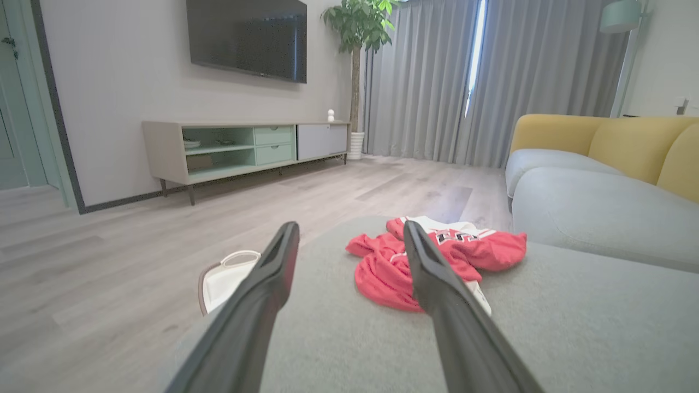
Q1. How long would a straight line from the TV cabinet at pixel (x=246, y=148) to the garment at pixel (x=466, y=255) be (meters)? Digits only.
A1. 1.92

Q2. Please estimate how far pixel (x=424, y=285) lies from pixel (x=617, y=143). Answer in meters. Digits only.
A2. 2.50

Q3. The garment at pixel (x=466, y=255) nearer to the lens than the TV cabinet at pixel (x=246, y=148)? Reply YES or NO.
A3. YES.

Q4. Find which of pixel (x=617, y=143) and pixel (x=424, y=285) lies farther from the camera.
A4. pixel (x=617, y=143)

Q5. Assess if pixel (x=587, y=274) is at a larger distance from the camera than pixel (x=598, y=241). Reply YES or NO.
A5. NO.

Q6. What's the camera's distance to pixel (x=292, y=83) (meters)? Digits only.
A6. 2.68

